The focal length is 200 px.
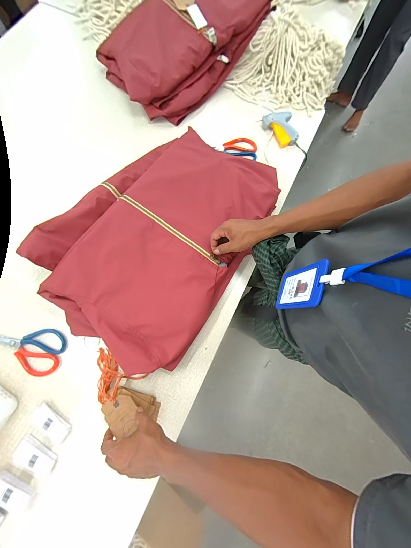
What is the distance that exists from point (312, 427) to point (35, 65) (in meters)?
2.342

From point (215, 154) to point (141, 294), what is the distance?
431 millimetres

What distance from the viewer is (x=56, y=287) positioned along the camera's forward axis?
1.392ft

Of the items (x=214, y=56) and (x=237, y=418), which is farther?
(x=237, y=418)

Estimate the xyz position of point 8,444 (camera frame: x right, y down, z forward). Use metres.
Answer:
(-0.431, 0.372, 0.429)

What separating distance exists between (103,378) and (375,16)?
95.17 inches

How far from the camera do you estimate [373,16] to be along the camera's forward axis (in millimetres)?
1251

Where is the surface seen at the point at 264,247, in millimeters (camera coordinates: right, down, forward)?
(125, -56, 415)

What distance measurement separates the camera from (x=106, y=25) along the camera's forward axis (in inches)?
29.02

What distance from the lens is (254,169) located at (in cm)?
53.5

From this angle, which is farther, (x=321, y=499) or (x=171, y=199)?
(x=171, y=199)

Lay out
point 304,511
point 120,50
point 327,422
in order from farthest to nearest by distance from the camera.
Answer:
1. point 327,422
2. point 120,50
3. point 304,511

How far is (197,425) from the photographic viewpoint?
43.54 inches

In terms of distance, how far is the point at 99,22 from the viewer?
74.1 cm

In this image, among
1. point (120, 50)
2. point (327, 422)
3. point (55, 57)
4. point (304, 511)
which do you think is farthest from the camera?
point (327, 422)

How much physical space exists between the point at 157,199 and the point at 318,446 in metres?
1.445

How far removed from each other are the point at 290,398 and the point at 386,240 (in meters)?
1.236

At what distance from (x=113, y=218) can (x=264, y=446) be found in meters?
1.365

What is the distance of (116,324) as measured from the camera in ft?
1.385

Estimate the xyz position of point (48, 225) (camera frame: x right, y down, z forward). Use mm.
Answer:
(-371, -116, 465)

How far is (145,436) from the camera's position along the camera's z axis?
0.335 metres

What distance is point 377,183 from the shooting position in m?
0.303
